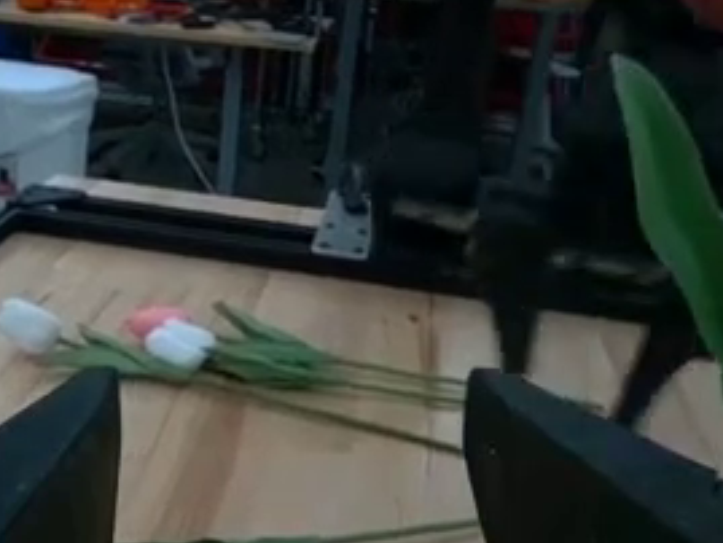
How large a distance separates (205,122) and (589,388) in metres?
2.986

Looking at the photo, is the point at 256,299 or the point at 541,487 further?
the point at 256,299

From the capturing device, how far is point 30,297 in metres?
0.674

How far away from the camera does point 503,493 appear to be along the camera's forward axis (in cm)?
9.8

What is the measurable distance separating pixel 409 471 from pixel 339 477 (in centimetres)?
4.5

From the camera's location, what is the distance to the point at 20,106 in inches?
92.73

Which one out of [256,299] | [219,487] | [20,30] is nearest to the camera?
[219,487]

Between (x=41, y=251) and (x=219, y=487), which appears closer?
(x=219, y=487)

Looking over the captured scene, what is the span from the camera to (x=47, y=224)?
31.37 inches

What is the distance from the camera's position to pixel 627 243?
13.22 inches

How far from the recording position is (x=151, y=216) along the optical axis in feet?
2.760

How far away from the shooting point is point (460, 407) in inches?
24.07

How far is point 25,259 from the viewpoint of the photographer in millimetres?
739

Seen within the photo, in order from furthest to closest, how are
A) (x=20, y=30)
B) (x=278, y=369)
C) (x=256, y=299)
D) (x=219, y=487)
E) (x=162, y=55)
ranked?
(x=162, y=55)
(x=20, y=30)
(x=256, y=299)
(x=278, y=369)
(x=219, y=487)

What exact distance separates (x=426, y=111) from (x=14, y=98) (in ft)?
6.477

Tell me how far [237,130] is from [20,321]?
2.556 metres

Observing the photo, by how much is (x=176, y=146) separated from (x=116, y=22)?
0.772 m

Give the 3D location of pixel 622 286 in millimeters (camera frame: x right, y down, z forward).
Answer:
(96, 5, 344)

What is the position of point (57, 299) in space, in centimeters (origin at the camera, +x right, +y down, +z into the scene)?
(-24.6, 2.3, 67.7)

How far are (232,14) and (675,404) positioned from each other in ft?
8.684

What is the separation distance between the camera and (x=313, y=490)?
50.3cm

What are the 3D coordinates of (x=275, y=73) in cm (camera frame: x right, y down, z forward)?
(-34.7, -77.9, 341.6)

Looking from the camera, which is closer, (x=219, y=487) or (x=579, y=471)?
(x=579, y=471)
